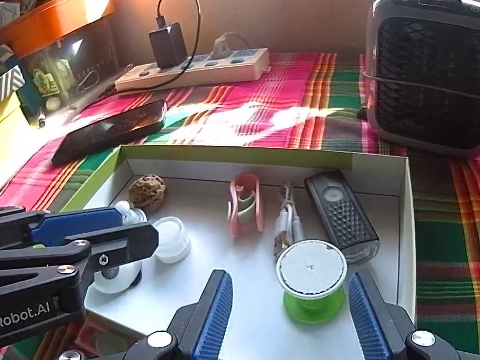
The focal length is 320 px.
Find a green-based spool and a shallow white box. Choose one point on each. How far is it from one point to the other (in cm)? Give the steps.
Green-based spool: at (311, 270), depth ~ 14.7 cm
Shallow white box: at (268, 346), depth ~ 15.1 cm
Gap across the image ~ 4.8 cm
Depth gap = 15.1 - 14.7 = 0.4 cm
Total distance = sqrt(gap across the image**2 + depth gap**2) = sqrt(4.8**2 + 0.4**2) = 4.8 cm
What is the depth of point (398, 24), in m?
0.20
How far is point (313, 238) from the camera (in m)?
0.20
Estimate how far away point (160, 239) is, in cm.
18.9
